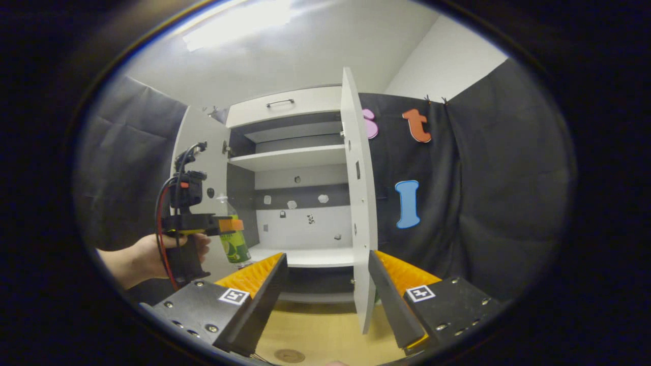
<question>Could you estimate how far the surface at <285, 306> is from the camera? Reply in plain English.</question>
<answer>The distance between the lens and the surface at <285, 306> is 548 mm.</answer>
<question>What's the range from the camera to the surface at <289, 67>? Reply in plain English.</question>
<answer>From where the picture was taken, the surface at <289, 67> is about 1399 mm away.</answer>
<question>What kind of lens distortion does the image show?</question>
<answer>Wide-angle fisheye distortion</answer>
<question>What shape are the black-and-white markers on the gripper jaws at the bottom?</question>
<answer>Square</answer>
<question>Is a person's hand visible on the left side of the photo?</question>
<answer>Yes, it is</answer>
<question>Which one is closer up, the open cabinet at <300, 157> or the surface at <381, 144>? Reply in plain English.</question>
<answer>Measured from the camera, the closer of the open cabinet at <300, 157> and the surface at <381, 144> is the open cabinet at <300, 157>.</answer>
